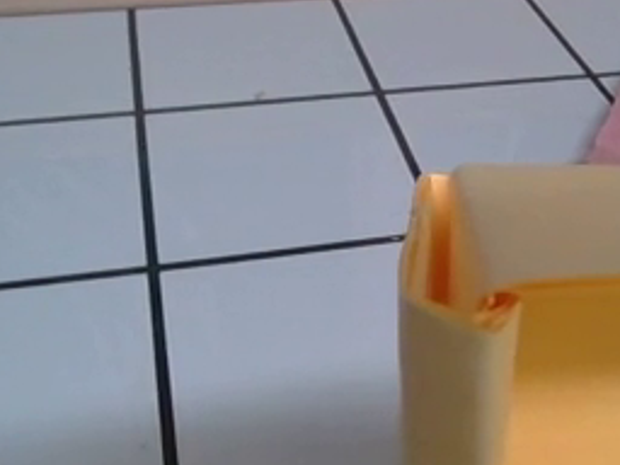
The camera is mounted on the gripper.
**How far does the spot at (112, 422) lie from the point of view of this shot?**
Roughly 0.269 meters.

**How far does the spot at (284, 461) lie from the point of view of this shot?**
Roughly 0.257 meters.

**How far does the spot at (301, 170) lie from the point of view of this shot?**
Roughly 0.366 meters.

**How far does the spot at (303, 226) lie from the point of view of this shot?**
Roughly 0.338 meters.

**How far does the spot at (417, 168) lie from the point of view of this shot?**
Roughly 0.367 meters.

